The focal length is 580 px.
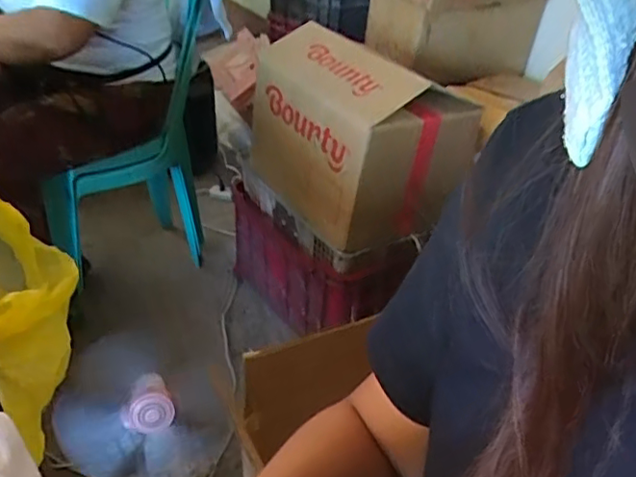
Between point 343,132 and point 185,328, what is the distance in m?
0.571

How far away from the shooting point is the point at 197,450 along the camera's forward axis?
3.768 feet

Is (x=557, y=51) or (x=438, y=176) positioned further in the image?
(x=557, y=51)

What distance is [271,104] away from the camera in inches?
49.71

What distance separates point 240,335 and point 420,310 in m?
1.269

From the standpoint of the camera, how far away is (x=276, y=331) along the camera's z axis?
1.622 meters

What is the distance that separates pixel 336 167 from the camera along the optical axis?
1.137 m

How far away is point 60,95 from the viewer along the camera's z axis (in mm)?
1232

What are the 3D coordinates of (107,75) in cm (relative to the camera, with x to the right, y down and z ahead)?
(-44.1, -34.1, 121.9)

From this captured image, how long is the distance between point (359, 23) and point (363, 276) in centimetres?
92.8

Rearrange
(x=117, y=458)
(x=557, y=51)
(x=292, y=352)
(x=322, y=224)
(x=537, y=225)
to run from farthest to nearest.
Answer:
(x=557, y=51), (x=322, y=224), (x=117, y=458), (x=292, y=352), (x=537, y=225)

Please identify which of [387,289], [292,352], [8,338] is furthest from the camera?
[387,289]

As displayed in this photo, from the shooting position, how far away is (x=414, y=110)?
1.107 meters

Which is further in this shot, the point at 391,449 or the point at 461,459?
the point at 391,449

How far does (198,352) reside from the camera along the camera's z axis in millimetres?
1314

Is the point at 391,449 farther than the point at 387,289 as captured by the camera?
No

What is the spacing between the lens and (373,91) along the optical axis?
1.156 meters

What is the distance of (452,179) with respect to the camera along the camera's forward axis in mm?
1267

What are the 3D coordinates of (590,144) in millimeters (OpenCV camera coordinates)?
(71, -25, 152)

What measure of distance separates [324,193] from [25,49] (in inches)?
24.69

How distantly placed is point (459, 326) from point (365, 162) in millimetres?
809

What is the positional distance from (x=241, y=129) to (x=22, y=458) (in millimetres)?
2259

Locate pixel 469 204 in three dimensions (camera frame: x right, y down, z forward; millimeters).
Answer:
(70, -16, 268)
